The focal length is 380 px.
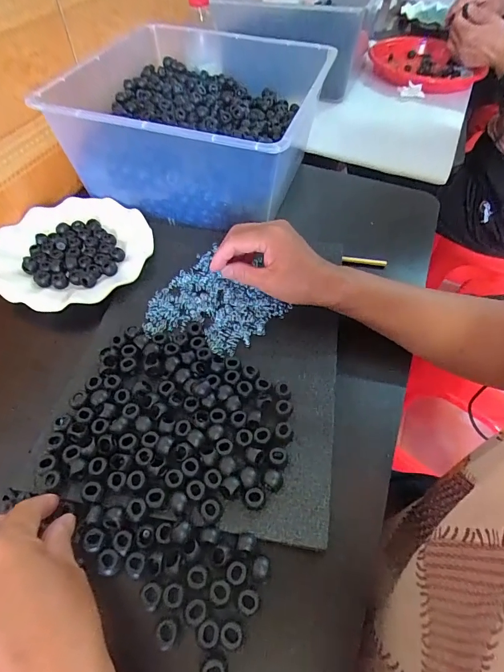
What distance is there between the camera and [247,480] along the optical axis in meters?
0.297

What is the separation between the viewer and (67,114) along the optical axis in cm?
40.9

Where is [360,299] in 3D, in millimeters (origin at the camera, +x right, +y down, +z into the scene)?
(106, -35, 370)

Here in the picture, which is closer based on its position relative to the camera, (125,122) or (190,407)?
(190,407)

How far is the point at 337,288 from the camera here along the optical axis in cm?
36.8

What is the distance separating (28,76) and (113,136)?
0.139m

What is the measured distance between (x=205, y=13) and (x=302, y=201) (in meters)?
0.338

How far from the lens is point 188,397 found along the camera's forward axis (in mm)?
339

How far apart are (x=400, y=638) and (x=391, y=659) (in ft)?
0.053

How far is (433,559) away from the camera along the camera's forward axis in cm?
26.5

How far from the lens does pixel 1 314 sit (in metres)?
0.428

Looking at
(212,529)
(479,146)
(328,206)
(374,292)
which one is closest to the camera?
(212,529)

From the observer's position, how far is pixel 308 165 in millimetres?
612

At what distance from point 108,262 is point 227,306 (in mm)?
162

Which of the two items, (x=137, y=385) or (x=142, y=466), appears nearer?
(x=142, y=466)

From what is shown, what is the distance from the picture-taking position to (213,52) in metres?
0.638

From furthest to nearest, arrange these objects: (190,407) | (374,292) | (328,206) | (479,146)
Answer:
(479,146), (328,206), (374,292), (190,407)

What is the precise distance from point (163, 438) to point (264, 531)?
10.8 cm

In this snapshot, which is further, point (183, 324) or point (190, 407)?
point (183, 324)

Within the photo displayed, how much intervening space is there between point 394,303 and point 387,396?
0.091m

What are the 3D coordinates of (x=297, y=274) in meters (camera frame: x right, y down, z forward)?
(0.044, -0.059, 0.365)

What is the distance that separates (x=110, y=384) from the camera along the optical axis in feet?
1.139

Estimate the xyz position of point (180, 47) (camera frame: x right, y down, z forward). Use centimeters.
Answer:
(-11.8, -47.5, 62.4)
